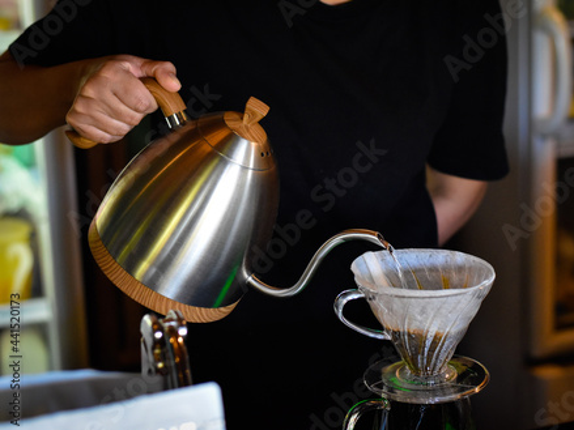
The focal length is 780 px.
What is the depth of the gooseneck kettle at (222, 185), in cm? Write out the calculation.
Edges: (88, 243), (391, 245)
Actual span ~ 30.0 cm
Span in the image = sqrt((391 - 88)**2 + (245 - 243)**2) = 303 px
Distance from the camera = focal length * actual span / span in the image = 780 * 30.0 / 303 = 77.2 cm
